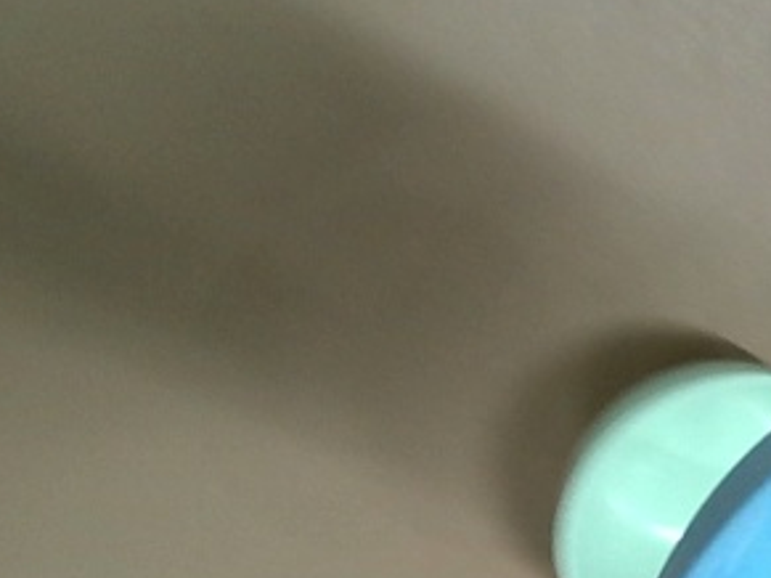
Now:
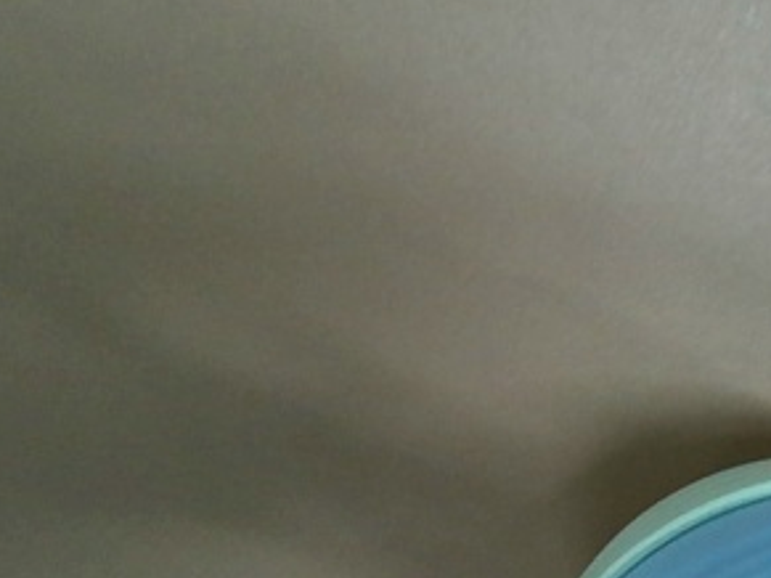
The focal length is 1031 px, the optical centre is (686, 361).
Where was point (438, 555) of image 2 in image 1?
[497, 418]
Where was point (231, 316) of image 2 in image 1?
[377, 281]
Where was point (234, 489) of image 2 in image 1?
[376, 382]
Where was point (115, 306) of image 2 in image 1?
[308, 277]
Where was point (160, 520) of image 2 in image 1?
[331, 403]
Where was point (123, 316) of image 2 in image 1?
[313, 283]
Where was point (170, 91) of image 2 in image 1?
[345, 151]
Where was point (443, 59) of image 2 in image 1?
[507, 129]
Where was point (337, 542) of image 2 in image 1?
[437, 412]
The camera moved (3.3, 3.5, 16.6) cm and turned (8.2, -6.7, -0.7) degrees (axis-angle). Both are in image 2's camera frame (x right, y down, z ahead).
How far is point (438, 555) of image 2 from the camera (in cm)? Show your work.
Match in image 1: (497, 418)
Lens distortion: small
Without the rotation = (497, 418) rotated by (-8.2, 6.7, 0.7) degrees = (616, 565)
Parallax in x = 616 − 438 = 178 px
Pixels from centre = 616 − 686 = -70 px
Depth = (focal length × move right − pixels from centre × move ahead) ÷ parallax = (1031 × 3.3 − (-70) × 16.6) ÷ 178 = (3402.3 − (-1162)) ÷ 178 = 4564.3 ÷ 178 = 25.6 cm
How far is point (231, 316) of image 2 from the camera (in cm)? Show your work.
Match in image 1: (377, 281)
Lens distortion: small
Without the rotation = (377, 281) rotated by (-8.2, 6.7, 0.7) degrees = (505, 426)
Parallax in x = 505 − 231 = 274 px
Pixels from centre = 505 − 686 = -181 px
Depth = (focal length × move right − pixels from centre × move ahead) ÷ parallax = (1031 × 3.3 − (-181) × 16.6) ÷ 274 = (3402.3 − (-3004.6)) ÷ 274 = 6406.9 ÷ 274 = 23.4 cm
